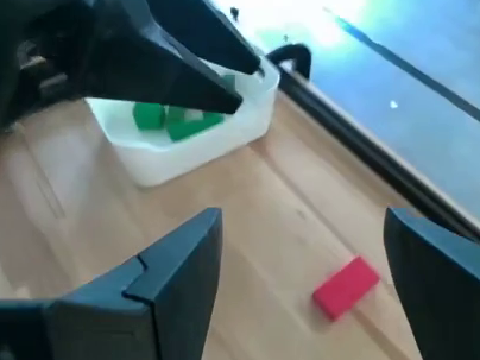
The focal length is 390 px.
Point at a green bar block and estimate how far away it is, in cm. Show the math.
Position in the image: (149, 113)
Endpoints: (133, 116), (165, 116)
Size in pixels = 165 − 133 = 32 px
Physical size ≈ 3.8 cm
Depth = focal length × physical size ÷ size in pixels = 390 × 3.8 ÷ 32 = 46.3 cm
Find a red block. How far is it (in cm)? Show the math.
Position in the image: (341, 291)
Endpoints: (322, 308), (369, 266)
Size in pixels = √((369 − 322)² + (308 − 266)²) = 63 px
Physical size ≈ 6.1 cm
Depth = focal length × physical size ÷ size in pixels = 390 × 6.1 ÷ 63 = 37.8 cm
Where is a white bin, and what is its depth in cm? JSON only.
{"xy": [157, 159], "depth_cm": 40.0}
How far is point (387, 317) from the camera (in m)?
0.352
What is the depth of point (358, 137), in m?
0.473
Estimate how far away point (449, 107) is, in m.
1.842
